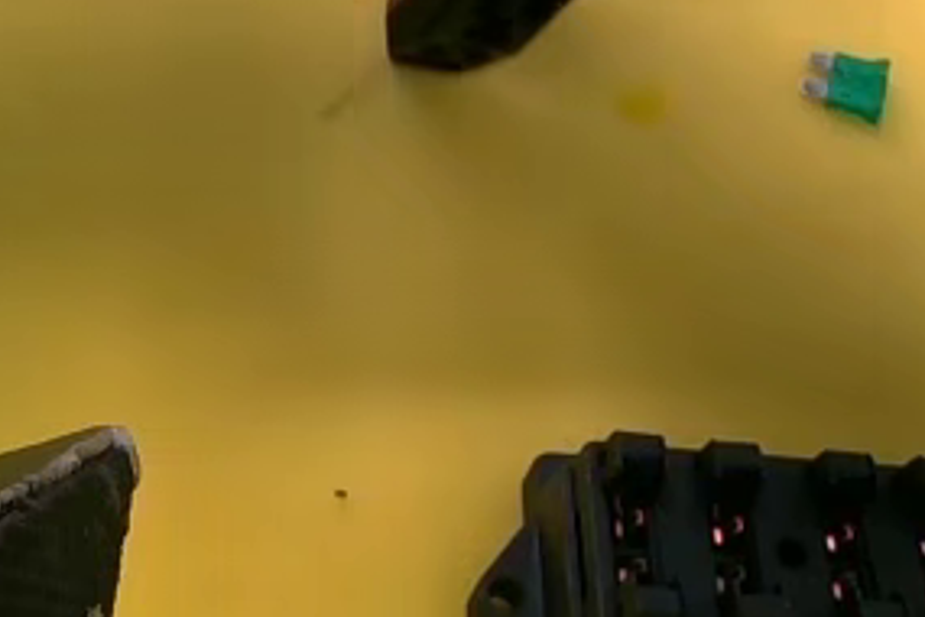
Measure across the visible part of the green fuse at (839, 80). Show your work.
Actual size ≈ 1.9 cm
Edges: (805, 71), (886, 94)
Apparent size = sqrt((886 - 805)^2 + (94 - 71)^2) = 84 px
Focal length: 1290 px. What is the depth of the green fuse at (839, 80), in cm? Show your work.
Distance = focal length * actual size / apparent size = 1290 * 1.9 / 84 = 29.2 cm
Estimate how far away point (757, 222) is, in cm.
26.0
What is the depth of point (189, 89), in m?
0.246
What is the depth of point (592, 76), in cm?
27.4
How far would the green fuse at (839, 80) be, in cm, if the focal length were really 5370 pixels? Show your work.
Distance = focal length * actual size / apparent size = 5370 * 1.9 / 84 = 121.5 cm
